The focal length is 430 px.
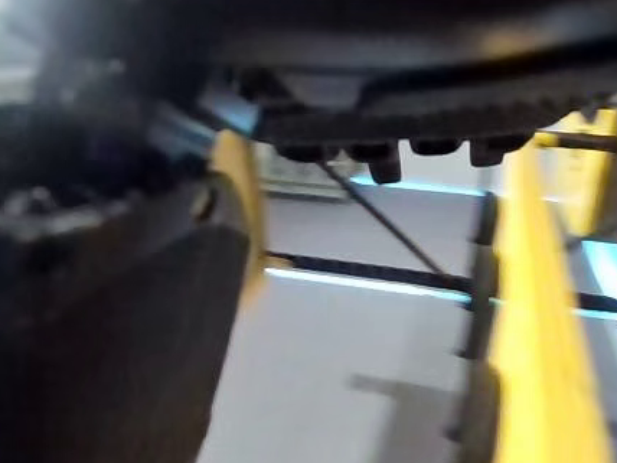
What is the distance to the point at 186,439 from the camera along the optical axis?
7.7 centimetres

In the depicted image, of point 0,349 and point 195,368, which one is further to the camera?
point 195,368

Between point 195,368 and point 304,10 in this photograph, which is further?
point 195,368

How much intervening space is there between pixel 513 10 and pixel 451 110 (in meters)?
0.018

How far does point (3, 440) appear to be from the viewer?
2.06 inches

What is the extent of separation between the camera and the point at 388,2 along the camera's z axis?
0.159 feet

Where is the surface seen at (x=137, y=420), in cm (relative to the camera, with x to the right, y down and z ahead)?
(-2.5, 2.8, 6.7)

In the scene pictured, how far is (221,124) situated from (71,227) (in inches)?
1.05

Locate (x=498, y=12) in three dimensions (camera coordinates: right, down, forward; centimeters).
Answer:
(2.2, -2.5, 4.8)

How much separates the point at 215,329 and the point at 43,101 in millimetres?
40

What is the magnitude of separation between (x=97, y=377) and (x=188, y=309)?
15mm

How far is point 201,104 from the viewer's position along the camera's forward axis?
0.066m

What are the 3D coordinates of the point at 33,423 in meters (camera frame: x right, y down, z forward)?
(-0.031, 0.022, 0.054)

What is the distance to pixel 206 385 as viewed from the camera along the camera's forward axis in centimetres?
7.6

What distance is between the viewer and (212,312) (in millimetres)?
73

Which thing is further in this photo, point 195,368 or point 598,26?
point 195,368

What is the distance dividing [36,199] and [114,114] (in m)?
0.015

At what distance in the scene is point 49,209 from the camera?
5.5 cm

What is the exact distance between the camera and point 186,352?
71mm

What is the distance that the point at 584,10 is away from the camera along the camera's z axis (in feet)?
0.155

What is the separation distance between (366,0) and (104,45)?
33 millimetres
